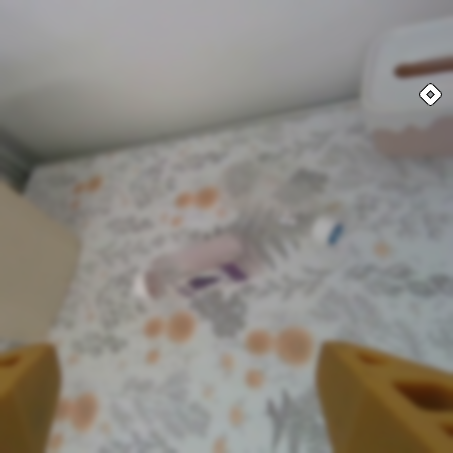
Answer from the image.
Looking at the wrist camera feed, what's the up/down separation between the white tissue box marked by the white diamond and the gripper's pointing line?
I'd say 0.027 m up.
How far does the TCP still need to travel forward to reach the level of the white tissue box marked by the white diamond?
I'd say 0.315 m.
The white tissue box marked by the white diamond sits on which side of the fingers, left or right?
Confirmed: right.
